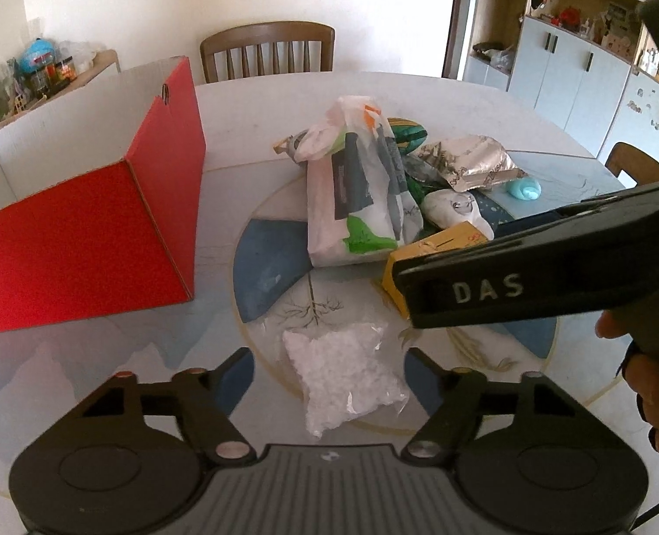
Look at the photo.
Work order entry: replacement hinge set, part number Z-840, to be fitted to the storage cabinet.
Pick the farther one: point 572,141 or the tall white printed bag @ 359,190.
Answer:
Point 572,141
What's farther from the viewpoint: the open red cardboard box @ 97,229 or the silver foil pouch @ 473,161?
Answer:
The silver foil pouch
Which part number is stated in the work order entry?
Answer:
The stated part number is Z-840.
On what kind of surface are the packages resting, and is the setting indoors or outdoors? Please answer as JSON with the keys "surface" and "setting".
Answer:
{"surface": "table", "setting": "indoors"}
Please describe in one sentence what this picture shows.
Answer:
A black gripper is positioned over a table that holds an open red box, a clear bag of white pieces and a cluster of assorted packages, with a wooden chair and white cabinets in the background.
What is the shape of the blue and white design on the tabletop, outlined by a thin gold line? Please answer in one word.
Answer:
Circular
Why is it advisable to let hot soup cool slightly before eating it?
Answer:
Letting it cool slightly helps to avoid burning the mouth.
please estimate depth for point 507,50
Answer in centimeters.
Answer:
195.7 cm
